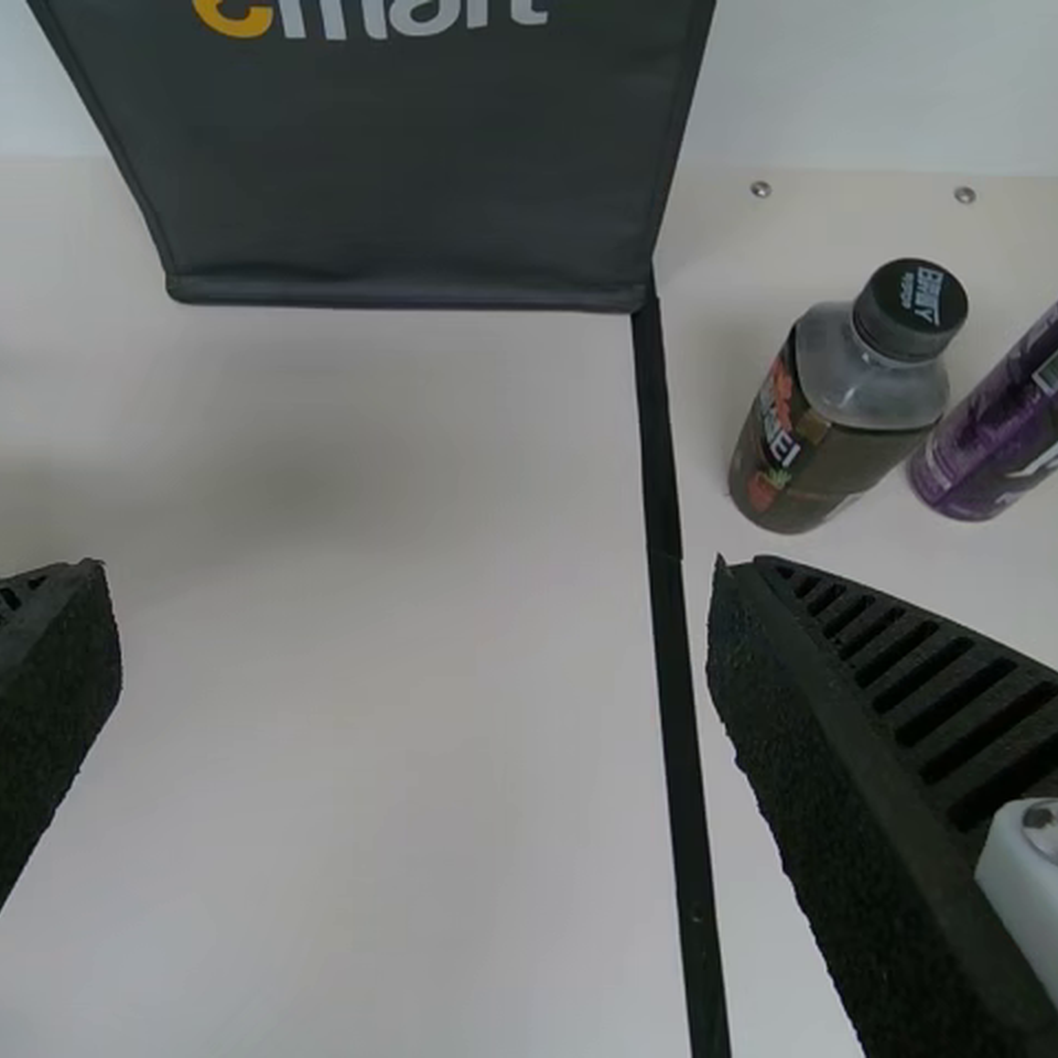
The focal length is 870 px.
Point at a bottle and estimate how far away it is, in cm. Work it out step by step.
Position in the image: (854, 395)
Edges: (778, 354), (923, 438)
Apparent size = sqrt((923 - 778)^2 + (438 - 354)^2) = 168 px
Actual size ≈ 7.4 cm
Depth = focal length * actual size / apparent size = 870 * 7.4 / 168 = 38.3 cm
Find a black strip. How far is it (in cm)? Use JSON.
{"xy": [706, 1003], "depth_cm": 38.3}
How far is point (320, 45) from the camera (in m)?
0.391
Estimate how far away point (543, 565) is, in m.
0.472
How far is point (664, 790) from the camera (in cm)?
42.3
